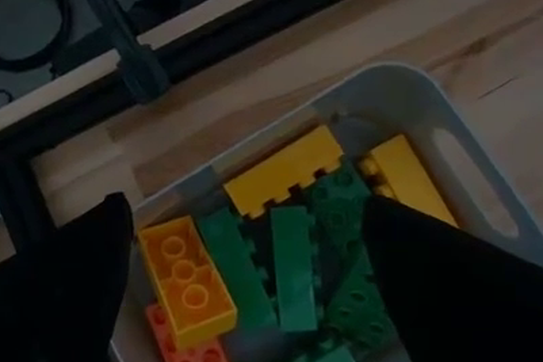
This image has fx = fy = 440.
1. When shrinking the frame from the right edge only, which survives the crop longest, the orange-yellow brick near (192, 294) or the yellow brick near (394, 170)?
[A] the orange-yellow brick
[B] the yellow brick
[A] the orange-yellow brick
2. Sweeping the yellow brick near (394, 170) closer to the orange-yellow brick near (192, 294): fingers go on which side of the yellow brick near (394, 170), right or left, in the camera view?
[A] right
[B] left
[A] right
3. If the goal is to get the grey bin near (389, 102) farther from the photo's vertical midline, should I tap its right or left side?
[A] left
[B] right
[A] left
